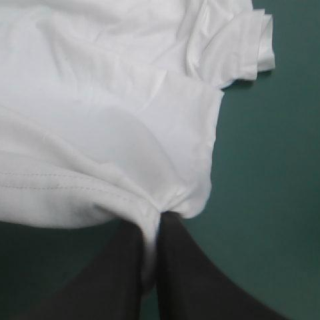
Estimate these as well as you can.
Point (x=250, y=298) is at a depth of 6.9 centimetres.
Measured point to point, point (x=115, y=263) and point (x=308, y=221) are 30.9 centimetres apart.
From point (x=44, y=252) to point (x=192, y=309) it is 28.8 centimetres.
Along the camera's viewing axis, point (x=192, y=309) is 6.4 centimetres out.
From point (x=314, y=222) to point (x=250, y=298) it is 30.9 centimetres.
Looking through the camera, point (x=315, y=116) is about 38.6 centimetres away.
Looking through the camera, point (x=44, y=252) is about 31.9 centimetres away.
